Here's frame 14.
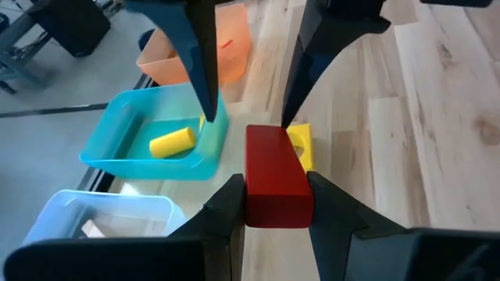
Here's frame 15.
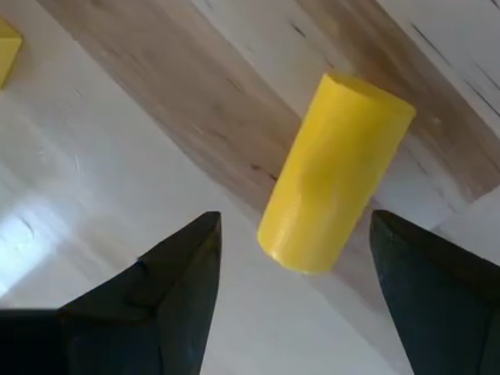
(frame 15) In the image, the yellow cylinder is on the right.
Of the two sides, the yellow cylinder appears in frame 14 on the left.
